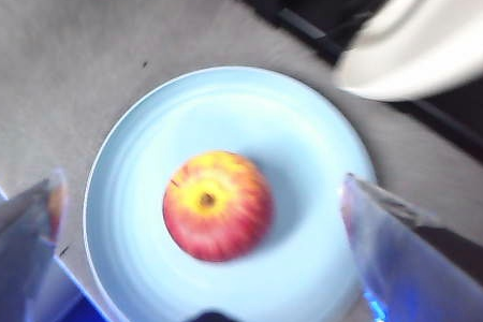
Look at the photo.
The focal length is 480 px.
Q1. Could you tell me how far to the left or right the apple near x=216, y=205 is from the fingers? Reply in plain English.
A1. The TCP must translate sideways to align with the apple near x=216, y=205, by 0.7 centimetres to the right.

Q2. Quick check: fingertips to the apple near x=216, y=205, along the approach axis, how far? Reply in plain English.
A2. The approach-axis offset between the TCP and the apple near x=216, y=205 is 12.0 centimetres.

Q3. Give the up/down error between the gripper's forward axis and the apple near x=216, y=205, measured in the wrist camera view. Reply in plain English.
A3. The up/down move of the end effector in its own frame that lines it up with the apple near x=216, y=205 is 8.7 centimetres down.

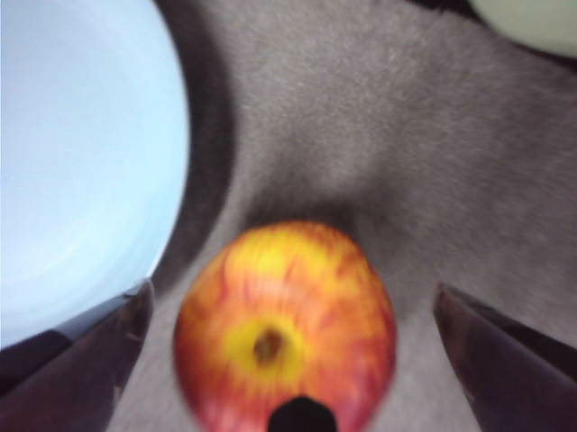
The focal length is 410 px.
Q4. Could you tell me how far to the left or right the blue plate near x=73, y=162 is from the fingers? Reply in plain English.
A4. The TCP must translate sideways to align with the blue plate near x=73, y=162, by 9.4 centimetres to the left.

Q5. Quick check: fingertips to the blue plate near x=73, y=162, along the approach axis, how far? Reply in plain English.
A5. The approach-axis offset between the TCP and the blue plate near x=73, y=162 is 5.5 centimetres.

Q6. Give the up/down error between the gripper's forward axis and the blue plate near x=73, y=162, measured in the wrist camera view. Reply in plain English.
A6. The up/down move of the end effector in its own frame that lines it up with the blue plate near x=73, y=162 is 3.0 centimetres up.

